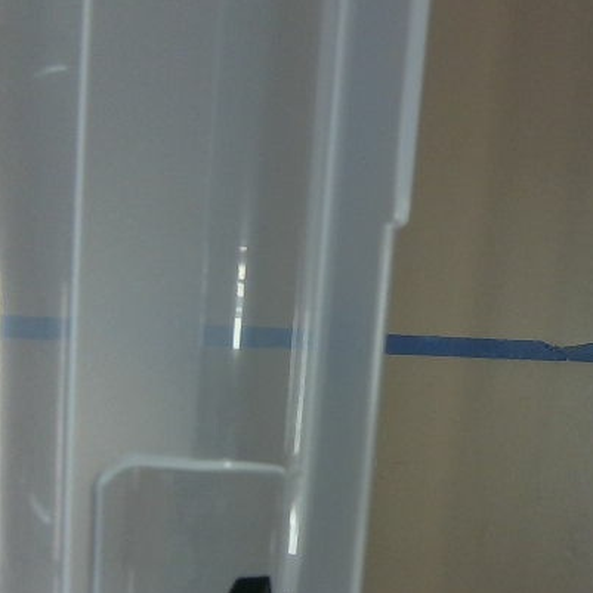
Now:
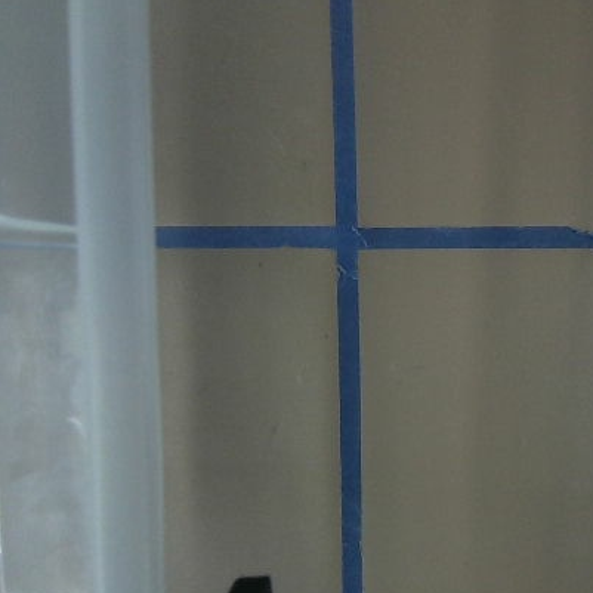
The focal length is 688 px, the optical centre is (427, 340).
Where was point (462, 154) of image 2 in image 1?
[455, 273]
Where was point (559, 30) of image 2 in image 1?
[547, 172]
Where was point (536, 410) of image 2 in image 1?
[503, 500]
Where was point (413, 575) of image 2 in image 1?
out of view
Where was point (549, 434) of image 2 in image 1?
[513, 520]
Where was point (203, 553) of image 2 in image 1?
out of view
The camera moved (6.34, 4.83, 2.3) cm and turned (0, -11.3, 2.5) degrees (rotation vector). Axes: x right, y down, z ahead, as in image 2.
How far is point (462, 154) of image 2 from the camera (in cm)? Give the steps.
Match in image 1: (455, 273)
Lens distortion: small
Corrected for the turn = (455, 273) rotated by (0, 11.3, -2.5) degrees = (591, 267)
Shift in x = 591 - 462 = 129 px
Pixels from centre = 591 - 427 = 164 px
Depth = (focal length * move right - pixels from centre * move ahead) / shift = (688 * 6.34 - 164 * 2.3) / 129 = (4361.92 - 377.2) / 129 = 3984.72 / 129 = 30.9 cm
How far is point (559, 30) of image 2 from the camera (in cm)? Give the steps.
Match in image 1: (547, 172)
Lens distortion: small
Corrected for the turn = (547, 172) rotated by (0, 11.3, -2.5) degrees = (686, 154)
Shift in x = 686 - 559 = 127 px
Pixels from centre = 686 - 427 = 259 px
Depth = (focal length * move right - pixels from centre * move ahead) / shift = (688 * 6.34 - 259 * 2.3) / 127 = (4361.92 - 595.7) / 127 = 3766.22 / 127 = 29.7 cm
